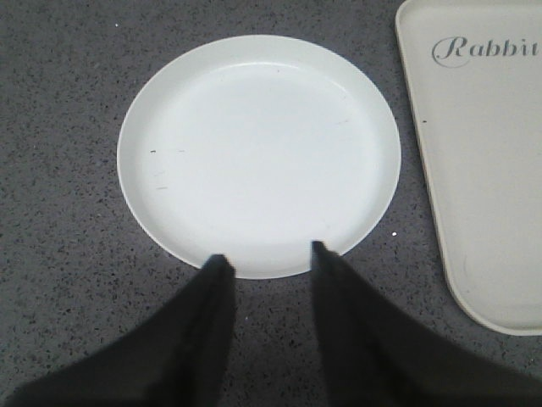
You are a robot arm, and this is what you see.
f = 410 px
Side to side, the width of the white plate at 258,152 is about 18.4 cm.
Measured point to point, the tray at 471,52 and the white plate at 258,152 are 18.7 cm apart.
